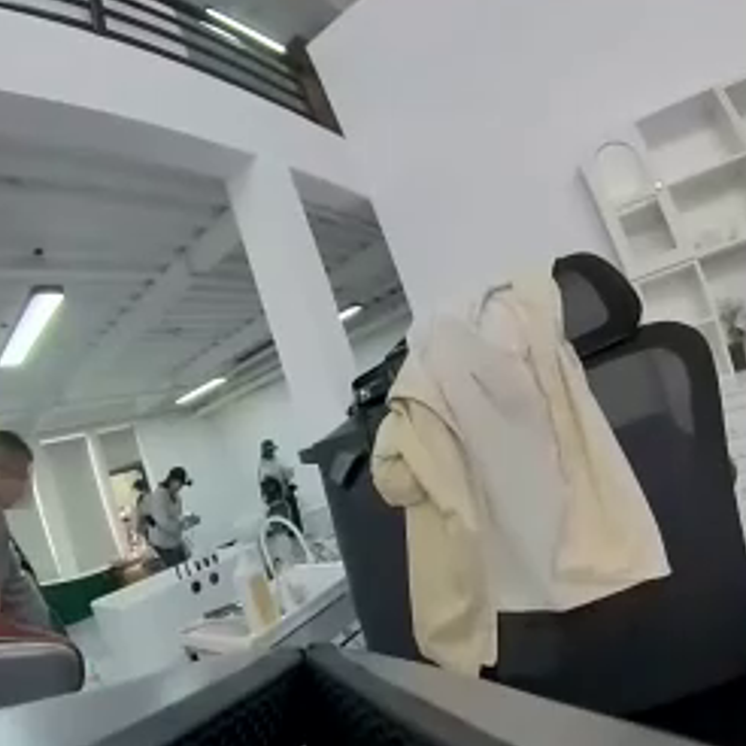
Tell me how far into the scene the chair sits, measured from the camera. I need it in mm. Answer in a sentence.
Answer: From the viewpoint of this photo, the chair is 509 mm away.
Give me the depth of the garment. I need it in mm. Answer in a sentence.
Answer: In this image, the depth of the garment is roughly 614 mm.
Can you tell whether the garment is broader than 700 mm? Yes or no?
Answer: No.
